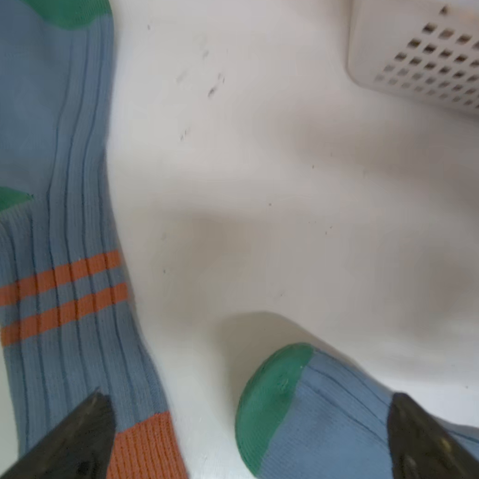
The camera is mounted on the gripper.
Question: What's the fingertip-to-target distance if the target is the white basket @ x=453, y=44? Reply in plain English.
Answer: Roughly 209 mm.

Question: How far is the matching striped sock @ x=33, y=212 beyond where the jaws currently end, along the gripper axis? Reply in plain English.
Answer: Still 101 mm.

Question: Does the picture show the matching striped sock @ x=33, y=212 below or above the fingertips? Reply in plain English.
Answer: The matching striped sock @ x=33, y=212 appears above the fingertips in the picture.

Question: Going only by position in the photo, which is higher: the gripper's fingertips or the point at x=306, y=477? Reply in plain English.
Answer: In the photo, the gripper's fingertips appear higher than the point at x=306, y=477.

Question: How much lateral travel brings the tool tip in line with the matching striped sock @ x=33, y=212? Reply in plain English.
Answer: Estimate: 124 mm left.

